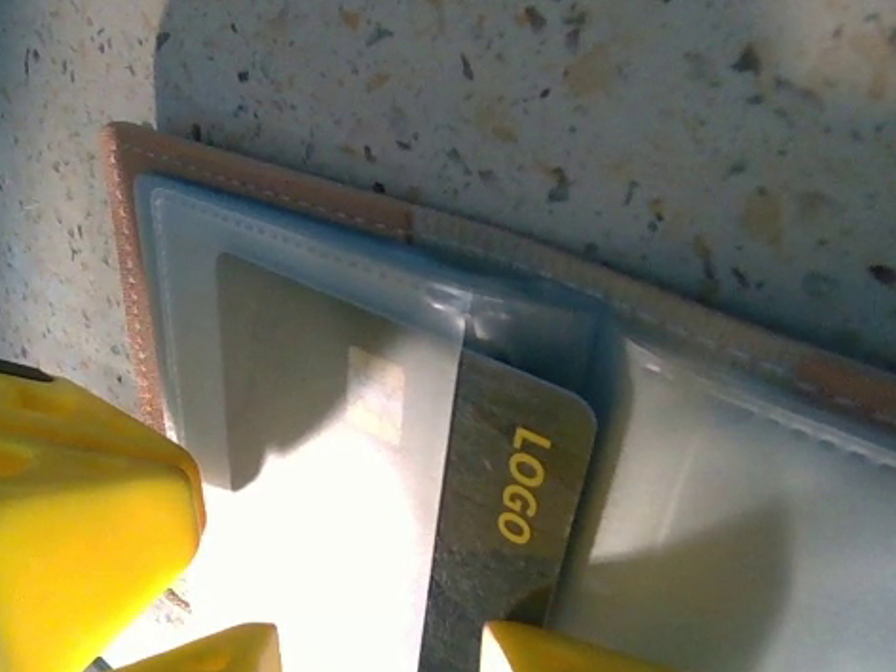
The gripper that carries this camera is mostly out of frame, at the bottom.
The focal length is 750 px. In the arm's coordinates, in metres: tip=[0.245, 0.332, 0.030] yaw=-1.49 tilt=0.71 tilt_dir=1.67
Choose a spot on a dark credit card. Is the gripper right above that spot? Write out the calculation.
Dark credit card: pixel (519, 490)
Spot straight below the gripper: (431, 612)
Gap right in the picture ≈ 0.011 m
Gap up in the picture ≈ 0.025 m
Picture right, in the arm's axes = (cos(yaw), sin(yaw)) = (cos(-1.49), sin(-1.49)) = (0.081, -0.997)
Picture up, in the arm's axes = (-sin(yaw), cos(yaw)) = (0.997, 0.081)
Move = gap right * picture right + gap up * picture up = 0.011 * (0.081, -0.997) + 0.025 * (0.997, 0.081) = (0.026, -0.009) m
Target = tip + move = (0.245, 0.332) + (0.026, -0.009) = (0.271, 0.323) m
Length of the move = sqrt(0.026^2 + (-0.009)^2) = 0.028 m
Lined up (within 0.02 m)? 0.028 >= 0.02, so no
